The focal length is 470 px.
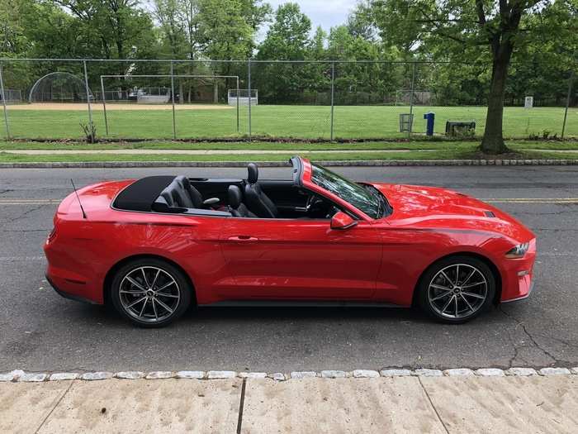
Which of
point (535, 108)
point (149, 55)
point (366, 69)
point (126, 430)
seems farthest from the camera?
point (149, 55)

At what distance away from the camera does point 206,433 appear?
271cm

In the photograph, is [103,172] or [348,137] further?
[348,137]

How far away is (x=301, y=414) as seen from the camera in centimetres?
287

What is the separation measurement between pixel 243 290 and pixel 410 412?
5.56ft

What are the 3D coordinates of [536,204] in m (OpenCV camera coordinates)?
(4.63, -0.23, 8.78)

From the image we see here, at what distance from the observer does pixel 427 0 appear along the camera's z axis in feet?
45.3

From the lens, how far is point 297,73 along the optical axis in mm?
26891

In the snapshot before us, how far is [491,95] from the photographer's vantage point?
15430 millimetres

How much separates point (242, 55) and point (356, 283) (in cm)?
7170

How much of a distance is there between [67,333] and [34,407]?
3.69 feet

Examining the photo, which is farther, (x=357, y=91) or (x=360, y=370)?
(x=357, y=91)

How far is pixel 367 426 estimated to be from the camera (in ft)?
9.10

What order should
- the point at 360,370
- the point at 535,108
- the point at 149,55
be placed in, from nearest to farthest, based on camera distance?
the point at 360,370 → the point at 535,108 → the point at 149,55

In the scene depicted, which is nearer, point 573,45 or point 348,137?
point 573,45

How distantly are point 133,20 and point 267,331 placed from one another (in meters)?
70.6

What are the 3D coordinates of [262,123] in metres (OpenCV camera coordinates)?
(-1.53, -5.49, 27.61)

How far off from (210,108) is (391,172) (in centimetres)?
2323

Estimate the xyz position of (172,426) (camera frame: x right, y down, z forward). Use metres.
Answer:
(-0.69, 1.23, 2.76)

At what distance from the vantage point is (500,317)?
14.1ft

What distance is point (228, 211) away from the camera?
4.32 meters

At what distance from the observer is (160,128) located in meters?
23.7

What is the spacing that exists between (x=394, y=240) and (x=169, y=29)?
234 ft
